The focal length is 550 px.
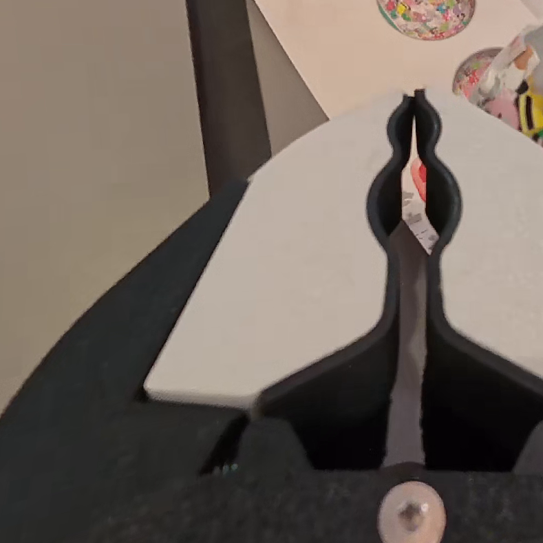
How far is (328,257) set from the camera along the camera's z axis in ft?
0.272

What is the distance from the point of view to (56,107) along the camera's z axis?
22.1cm

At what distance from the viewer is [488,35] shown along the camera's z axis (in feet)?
0.721

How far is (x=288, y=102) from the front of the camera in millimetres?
219

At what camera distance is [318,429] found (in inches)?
3.04

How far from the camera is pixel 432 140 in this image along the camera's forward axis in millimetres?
100
